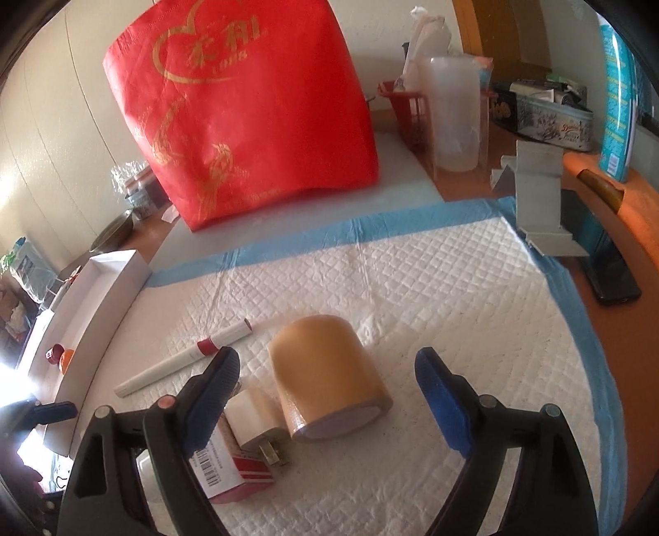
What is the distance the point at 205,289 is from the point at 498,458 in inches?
10.00

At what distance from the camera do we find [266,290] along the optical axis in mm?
209

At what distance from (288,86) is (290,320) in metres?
0.203

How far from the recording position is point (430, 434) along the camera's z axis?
4.21 inches

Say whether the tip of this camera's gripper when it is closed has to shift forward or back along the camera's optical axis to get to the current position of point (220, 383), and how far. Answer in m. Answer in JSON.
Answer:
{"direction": "back", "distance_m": 0.042}

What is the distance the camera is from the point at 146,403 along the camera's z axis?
0.156 meters

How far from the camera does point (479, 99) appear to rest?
18.4 centimetres

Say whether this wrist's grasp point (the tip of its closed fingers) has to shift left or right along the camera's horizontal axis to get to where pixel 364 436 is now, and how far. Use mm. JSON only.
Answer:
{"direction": "right", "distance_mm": 18}

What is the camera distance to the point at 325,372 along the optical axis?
0.324 ft

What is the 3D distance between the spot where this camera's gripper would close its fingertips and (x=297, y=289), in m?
0.080

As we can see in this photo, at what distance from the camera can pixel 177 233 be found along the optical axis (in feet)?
1.134

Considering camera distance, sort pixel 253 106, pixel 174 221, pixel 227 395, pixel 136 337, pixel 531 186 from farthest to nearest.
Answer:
1. pixel 174 221
2. pixel 136 337
3. pixel 253 106
4. pixel 531 186
5. pixel 227 395

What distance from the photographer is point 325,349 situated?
10.6 cm

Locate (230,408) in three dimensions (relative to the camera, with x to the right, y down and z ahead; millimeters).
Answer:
(-52, 69, 116)

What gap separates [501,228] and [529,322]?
0.311 feet

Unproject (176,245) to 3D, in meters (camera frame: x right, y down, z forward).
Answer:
(-0.216, -0.047, 0.317)

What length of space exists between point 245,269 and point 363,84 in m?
0.588

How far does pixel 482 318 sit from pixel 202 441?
0.538 ft

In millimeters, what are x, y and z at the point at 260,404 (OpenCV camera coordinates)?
(-35, 66, 118)

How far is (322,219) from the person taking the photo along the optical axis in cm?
25.7

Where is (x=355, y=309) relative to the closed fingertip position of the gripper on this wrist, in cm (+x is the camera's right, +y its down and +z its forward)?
(1.8, -1.5, 4.4)

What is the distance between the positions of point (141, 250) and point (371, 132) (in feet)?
1.330

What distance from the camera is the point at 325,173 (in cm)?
24.6

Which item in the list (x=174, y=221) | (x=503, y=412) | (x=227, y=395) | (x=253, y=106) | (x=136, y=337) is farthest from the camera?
(x=174, y=221)

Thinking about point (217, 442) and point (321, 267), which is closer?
point (217, 442)

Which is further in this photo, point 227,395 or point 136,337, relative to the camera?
point 136,337

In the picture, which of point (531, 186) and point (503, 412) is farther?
point (531, 186)
